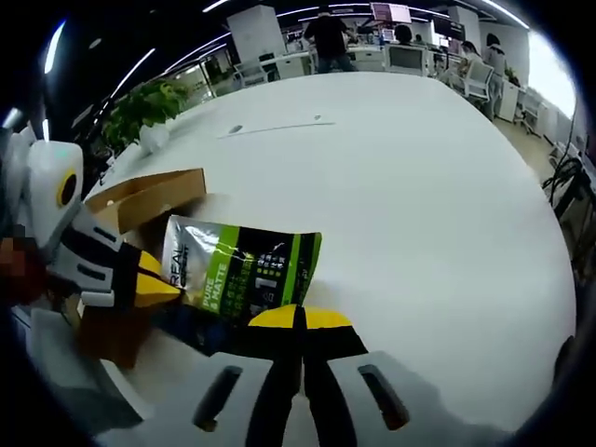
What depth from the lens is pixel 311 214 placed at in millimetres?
219

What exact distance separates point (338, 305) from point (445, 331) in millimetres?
100

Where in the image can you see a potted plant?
[144,107]

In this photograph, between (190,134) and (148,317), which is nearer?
(148,317)

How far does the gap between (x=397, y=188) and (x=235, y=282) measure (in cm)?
20.2

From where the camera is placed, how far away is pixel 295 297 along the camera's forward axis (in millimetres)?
129

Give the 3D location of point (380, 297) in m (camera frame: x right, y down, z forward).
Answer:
(0.069, 0.065, 0.146)

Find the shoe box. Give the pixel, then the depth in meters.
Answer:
(149, 200), 0.176 meters

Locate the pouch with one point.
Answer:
[242,270]

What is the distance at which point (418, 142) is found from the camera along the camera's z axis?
26.3 cm

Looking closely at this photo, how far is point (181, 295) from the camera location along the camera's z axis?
0.481ft

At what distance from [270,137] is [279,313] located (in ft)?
1.150

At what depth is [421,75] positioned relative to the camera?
1388 mm

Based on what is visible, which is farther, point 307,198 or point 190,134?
point 190,134

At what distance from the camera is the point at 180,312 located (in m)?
0.140

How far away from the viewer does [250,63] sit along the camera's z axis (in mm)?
2398

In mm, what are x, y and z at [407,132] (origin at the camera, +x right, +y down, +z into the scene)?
(195, -157, 287)

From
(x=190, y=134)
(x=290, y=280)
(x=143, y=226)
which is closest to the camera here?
(x=290, y=280)

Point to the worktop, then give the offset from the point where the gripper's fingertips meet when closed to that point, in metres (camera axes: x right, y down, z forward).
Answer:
(410, 186), offset (0.126, -0.096, 0.083)

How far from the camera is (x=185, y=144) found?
1.659 feet

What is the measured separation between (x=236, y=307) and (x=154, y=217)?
0.505ft
